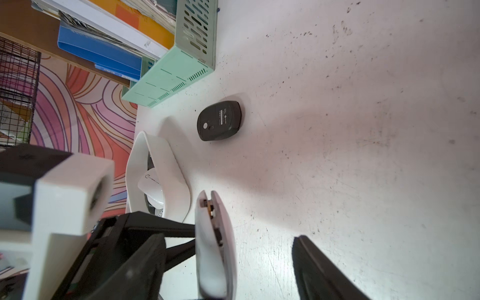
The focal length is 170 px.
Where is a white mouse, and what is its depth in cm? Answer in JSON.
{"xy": [149, 183], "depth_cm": 35.1}
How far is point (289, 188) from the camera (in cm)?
21.5
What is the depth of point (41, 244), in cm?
7.9
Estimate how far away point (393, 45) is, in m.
0.16
